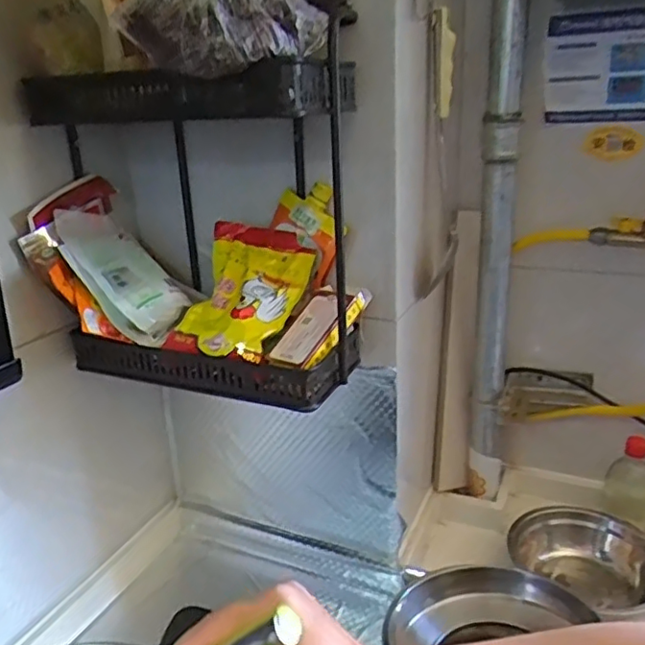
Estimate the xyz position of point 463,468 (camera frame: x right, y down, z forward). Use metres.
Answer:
(0.258, 0.269, 1.100)

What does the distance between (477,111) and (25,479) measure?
1.002 metres

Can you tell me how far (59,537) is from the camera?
1036mm

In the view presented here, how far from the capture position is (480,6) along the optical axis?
92.9cm

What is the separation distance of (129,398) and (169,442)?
108mm

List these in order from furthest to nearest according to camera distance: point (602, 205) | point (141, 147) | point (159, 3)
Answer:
point (602, 205)
point (141, 147)
point (159, 3)

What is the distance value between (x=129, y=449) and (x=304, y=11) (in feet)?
2.613

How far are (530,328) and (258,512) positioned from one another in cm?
66.3

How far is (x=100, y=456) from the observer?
1.062 m

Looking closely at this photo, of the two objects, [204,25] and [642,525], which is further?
[642,525]

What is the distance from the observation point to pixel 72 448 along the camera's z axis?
41.17 inches

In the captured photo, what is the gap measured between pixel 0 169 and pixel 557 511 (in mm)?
972

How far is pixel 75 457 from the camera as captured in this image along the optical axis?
1.048 metres

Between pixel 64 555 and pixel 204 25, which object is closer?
pixel 204 25

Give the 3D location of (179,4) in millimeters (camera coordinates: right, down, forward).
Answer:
(-132, -293, 551)

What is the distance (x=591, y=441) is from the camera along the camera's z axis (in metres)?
1.059

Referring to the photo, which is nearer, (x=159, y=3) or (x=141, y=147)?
(x=159, y=3)

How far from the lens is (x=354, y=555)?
0.960 metres

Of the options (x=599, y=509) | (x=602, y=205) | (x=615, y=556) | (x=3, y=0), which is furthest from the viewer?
(x=602, y=205)

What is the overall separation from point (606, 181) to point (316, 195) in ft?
1.956

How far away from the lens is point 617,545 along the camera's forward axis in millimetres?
1006

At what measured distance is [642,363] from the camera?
1.199 meters

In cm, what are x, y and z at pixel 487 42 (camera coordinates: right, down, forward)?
(25.8, -43.9, 94.0)
